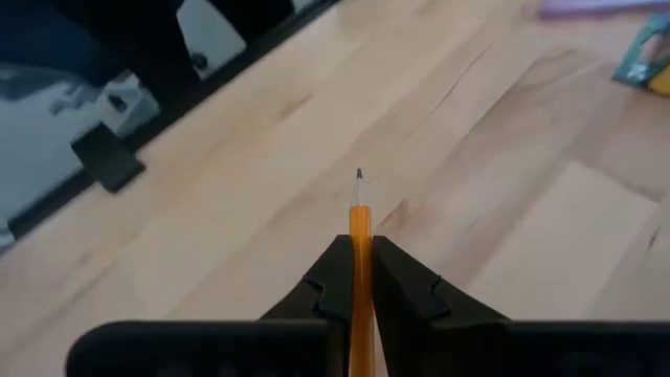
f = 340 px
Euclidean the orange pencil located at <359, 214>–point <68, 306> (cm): 16.5
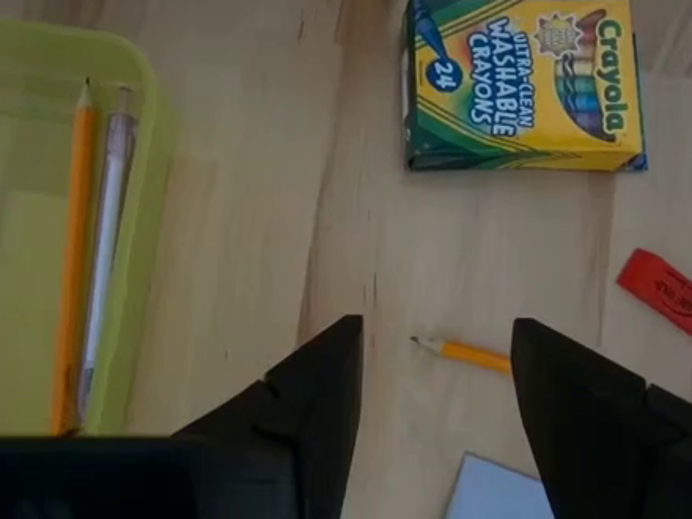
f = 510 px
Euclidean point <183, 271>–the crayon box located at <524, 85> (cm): 16.8
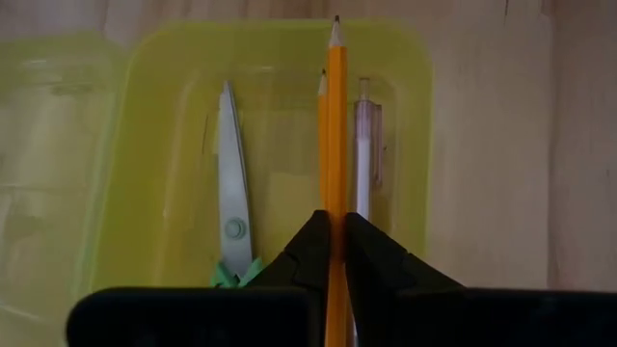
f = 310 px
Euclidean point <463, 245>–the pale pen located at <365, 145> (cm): 6.5
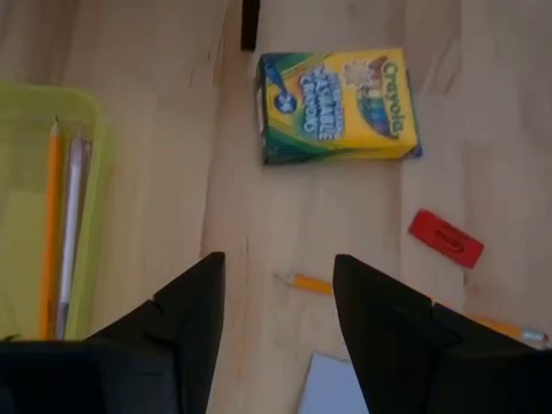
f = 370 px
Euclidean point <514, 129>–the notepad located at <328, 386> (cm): 23.3
